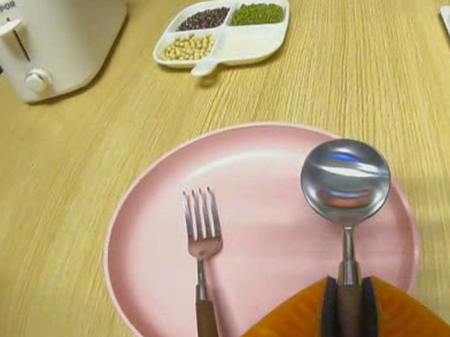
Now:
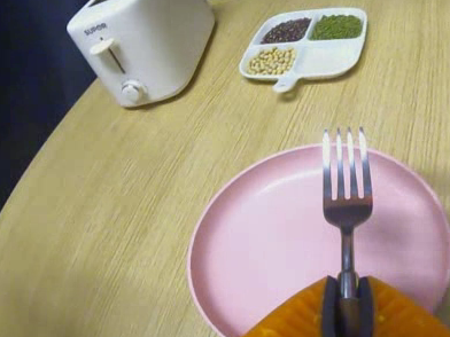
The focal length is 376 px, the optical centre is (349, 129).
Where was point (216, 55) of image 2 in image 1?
[127, 46]
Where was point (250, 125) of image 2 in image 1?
[166, 113]
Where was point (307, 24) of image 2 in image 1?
[225, 12]
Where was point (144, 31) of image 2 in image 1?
[54, 12]
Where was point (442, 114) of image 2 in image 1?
[373, 94]
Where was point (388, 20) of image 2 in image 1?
[310, 8]
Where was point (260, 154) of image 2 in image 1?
[177, 141]
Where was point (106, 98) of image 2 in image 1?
[8, 93]
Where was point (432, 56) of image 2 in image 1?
[355, 41]
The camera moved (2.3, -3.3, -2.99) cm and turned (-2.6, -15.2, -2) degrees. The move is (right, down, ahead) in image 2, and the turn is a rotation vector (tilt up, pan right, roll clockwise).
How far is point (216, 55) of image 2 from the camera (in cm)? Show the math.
In image 1: (127, 46)
Lens distortion: too large to triangulate
Depth ≈ 50.8 cm
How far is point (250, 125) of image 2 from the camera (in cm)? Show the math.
In image 1: (166, 113)
Lens distortion: too large to triangulate
Depth ≈ 38.7 cm
